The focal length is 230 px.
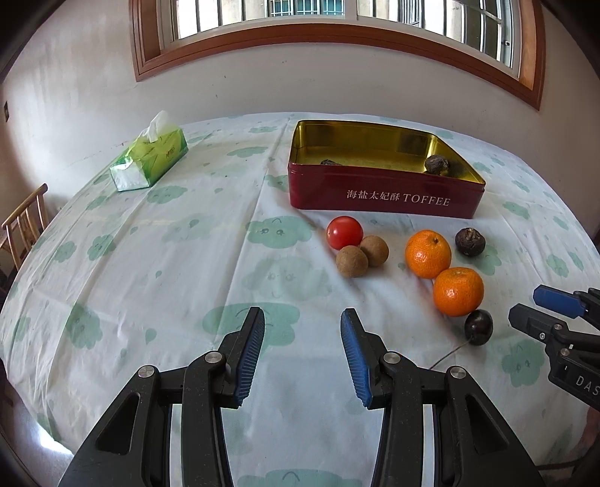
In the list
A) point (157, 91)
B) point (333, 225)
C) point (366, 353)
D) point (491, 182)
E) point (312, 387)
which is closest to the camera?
point (366, 353)

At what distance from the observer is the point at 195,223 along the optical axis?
0.23 metres

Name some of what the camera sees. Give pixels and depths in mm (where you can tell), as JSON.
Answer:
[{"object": "stem", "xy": [448, 354], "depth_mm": 130}, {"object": "red tomato", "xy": [344, 232], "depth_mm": 184}, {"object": "red toffee tin", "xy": [386, 197], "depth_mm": 224}, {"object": "green tissue box", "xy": [149, 157], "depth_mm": 285}, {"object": "wooden chair", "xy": [24, 221]}, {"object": "dark wrinkled fruit", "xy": [470, 241], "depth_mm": 183}]

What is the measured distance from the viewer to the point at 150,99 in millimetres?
580

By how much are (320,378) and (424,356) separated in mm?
74

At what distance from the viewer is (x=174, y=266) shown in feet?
0.63

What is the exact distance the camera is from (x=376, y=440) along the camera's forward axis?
9.8cm

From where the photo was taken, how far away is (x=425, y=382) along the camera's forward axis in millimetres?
64

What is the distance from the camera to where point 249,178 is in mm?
291

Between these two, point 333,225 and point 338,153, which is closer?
point 333,225

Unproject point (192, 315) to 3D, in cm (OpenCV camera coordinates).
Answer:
(-8.4, 4.8, 15.8)

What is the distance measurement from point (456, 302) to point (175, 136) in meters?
0.47

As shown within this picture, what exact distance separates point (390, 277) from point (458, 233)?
0.324 feet

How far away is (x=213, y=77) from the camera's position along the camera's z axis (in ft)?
1.80

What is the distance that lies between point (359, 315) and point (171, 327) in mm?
142

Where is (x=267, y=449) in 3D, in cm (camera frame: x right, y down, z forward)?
(-2.0, 11.4, 9.7)

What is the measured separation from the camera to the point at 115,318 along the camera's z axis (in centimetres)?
15.1

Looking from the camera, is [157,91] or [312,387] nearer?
[312,387]
